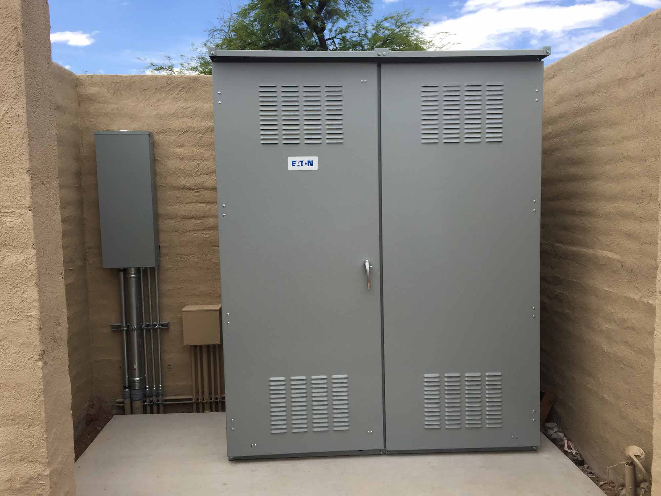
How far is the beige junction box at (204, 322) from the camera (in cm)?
338.9
